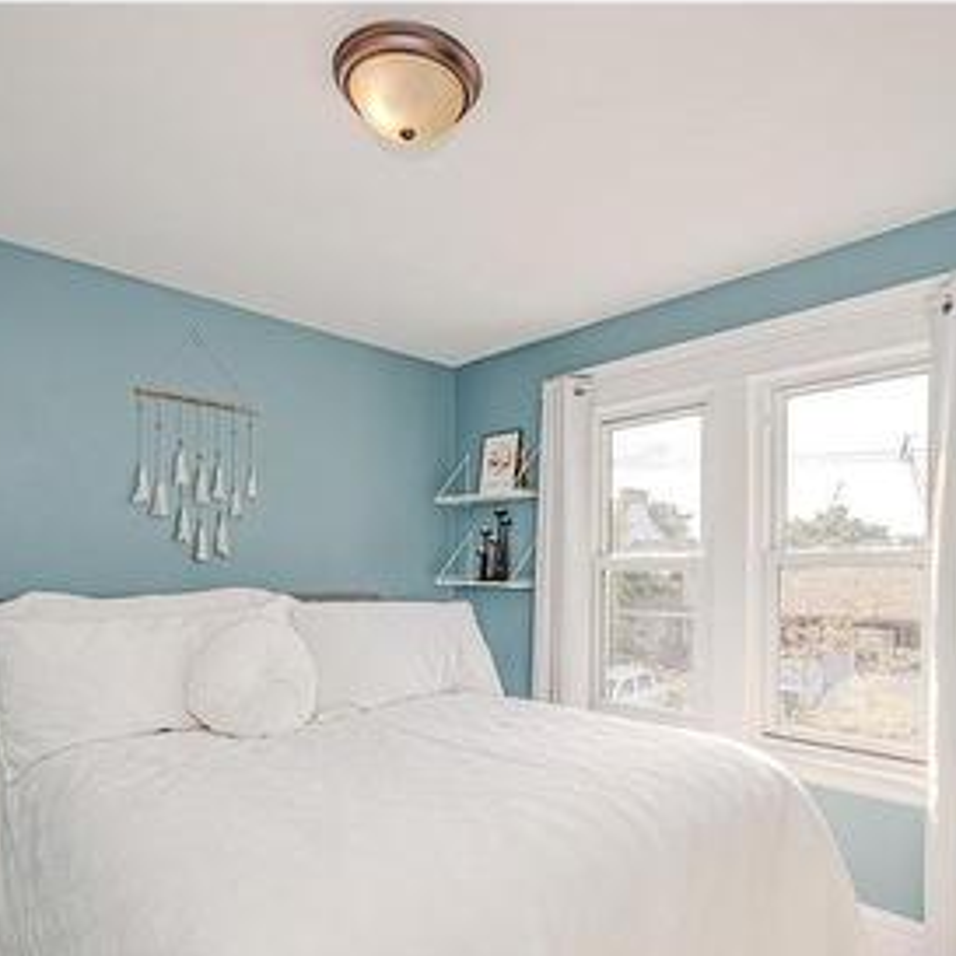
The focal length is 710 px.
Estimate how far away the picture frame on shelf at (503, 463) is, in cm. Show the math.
Endpoints: (500, 431), (500, 496)
Actual span ≈ 31.9 cm
Apparent span = 496 - 431 = 65 px
Distance = focal length * actual span / apparent span = 710 * 31.9 / 65 = 348.4 cm
